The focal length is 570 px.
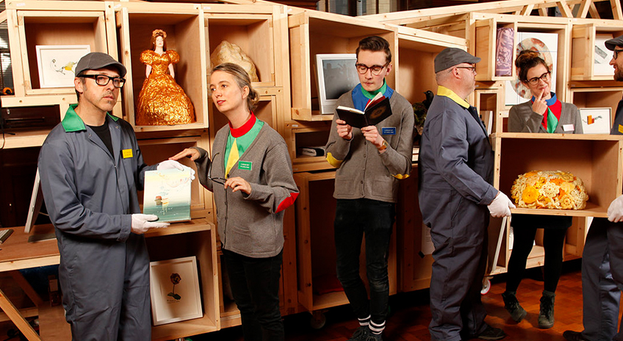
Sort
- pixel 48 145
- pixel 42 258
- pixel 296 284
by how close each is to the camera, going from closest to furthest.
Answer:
1. pixel 48 145
2. pixel 42 258
3. pixel 296 284

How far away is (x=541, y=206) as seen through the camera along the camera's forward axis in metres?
3.12

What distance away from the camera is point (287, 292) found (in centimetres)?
359

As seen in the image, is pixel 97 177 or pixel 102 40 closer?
pixel 97 177

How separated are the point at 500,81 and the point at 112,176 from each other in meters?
2.92

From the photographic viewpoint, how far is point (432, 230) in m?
3.15

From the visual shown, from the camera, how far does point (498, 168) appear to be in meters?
3.19

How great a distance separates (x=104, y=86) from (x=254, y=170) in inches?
29.5

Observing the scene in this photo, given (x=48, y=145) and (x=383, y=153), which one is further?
(x=383, y=153)

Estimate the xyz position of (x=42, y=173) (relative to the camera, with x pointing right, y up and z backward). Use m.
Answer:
(-1.12, -0.01, -2.36)

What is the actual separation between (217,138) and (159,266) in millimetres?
966

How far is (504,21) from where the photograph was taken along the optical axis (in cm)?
419

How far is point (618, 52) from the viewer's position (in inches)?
121

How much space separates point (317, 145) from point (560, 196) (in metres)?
1.66

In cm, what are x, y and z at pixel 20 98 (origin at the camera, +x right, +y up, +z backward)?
(-141, 35, -276)

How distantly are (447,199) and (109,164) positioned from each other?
67.5 inches

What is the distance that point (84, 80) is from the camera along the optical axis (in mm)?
2461

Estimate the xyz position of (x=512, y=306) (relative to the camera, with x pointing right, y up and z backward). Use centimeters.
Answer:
(134, -91, -379)

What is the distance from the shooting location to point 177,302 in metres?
3.30

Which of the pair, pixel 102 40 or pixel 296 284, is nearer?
pixel 102 40

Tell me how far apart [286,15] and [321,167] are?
3.20 ft

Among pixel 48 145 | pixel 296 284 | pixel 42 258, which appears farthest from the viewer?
pixel 296 284

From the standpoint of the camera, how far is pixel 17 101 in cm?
276
